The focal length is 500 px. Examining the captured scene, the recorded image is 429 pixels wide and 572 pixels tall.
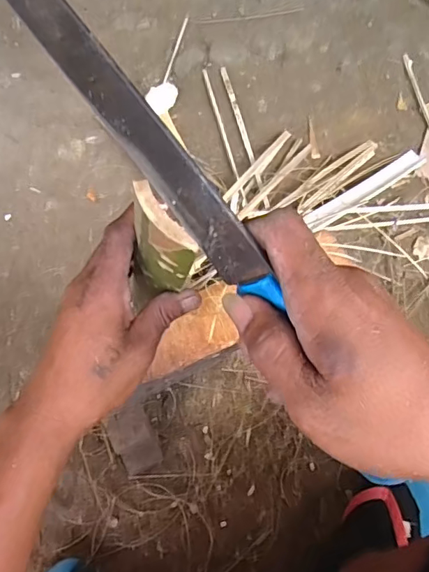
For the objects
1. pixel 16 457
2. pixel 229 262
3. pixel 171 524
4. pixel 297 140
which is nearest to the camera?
pixel 229 262

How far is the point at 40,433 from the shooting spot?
0.293m

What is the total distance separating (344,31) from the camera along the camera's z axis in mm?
1250

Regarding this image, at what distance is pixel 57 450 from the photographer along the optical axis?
0.969 feet

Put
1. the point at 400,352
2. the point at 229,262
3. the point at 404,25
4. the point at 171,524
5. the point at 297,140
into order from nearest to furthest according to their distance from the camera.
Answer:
the point at 400,352
the point at 229,262
the point at 171,524
the point at 297,140
the point at 404,25

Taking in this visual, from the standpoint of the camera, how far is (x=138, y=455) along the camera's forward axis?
707mm

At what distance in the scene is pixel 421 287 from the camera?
2.960 feet

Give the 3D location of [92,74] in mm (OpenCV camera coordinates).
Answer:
(-52, -91, 211)

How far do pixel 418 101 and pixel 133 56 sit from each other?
72.2 cm

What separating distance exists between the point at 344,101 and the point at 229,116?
0.276 metres

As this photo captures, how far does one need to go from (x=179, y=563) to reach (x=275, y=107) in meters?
0.932

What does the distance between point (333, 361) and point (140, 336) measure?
162 millimetres

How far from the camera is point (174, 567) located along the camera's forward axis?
2.175ft

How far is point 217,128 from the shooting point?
3.627ft

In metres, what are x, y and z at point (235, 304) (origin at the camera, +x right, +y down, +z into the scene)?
(0.010, 0.008, 0.225)

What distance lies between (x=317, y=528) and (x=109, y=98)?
645 mm

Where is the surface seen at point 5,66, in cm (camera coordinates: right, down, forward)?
(-49.9, -52.7, 118.6)

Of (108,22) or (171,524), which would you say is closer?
(171,524)

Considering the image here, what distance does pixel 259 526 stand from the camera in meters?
0.691

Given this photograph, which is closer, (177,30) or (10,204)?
(10,204)

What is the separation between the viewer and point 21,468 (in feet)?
0.934

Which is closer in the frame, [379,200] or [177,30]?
[379,200]

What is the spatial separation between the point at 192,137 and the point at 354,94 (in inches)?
16.23
